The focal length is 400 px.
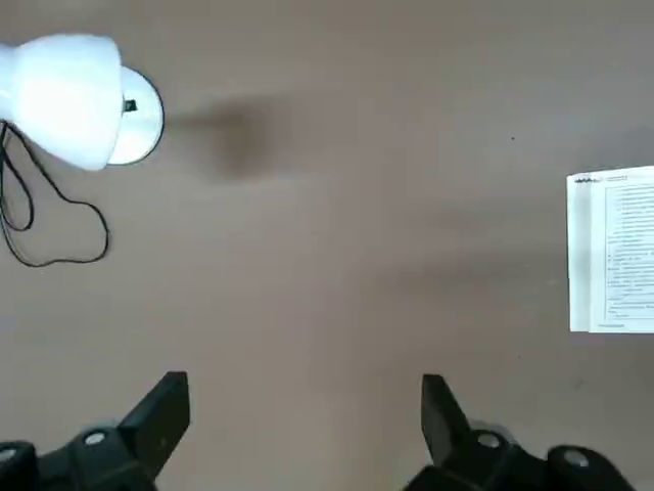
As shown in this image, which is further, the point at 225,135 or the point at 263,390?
the point at 263,390

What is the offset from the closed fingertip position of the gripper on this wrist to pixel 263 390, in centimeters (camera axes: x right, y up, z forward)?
(-9.9, -17.6, 48.9)

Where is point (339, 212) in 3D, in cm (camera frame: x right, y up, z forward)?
(1.6, 5.8, 59.5)

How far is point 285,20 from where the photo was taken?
0.56m

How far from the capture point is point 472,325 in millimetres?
614

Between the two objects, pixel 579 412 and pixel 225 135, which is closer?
pixel 225 135

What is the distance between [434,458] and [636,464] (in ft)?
2.46

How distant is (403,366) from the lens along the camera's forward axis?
0.63 m

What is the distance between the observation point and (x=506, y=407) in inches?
24.86

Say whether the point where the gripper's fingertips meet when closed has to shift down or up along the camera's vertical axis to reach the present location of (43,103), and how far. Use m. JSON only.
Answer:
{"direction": "up", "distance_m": 0.166}

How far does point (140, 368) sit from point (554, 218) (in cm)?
69.1

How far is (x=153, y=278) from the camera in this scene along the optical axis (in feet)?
2.05

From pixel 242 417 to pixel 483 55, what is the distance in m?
0.67

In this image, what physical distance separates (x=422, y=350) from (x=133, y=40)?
0.63 meters

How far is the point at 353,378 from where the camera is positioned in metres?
0.64

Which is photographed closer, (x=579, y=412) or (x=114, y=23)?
(x=114, y=23)

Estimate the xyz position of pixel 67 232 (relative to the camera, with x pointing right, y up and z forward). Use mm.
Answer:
(-411, 29, 619)

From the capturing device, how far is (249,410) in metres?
0.65

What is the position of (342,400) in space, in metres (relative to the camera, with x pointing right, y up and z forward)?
(0.023, -0.242, 0.642)

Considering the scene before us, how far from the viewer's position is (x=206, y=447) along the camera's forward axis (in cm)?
66.6

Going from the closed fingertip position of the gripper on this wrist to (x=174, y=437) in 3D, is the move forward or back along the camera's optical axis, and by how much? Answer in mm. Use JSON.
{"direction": "back", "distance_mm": 26}

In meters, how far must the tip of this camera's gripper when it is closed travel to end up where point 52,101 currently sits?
0.31

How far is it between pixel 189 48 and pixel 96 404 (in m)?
0.59

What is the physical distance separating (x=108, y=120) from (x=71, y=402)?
56.1 centimetres

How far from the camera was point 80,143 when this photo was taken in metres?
0.32
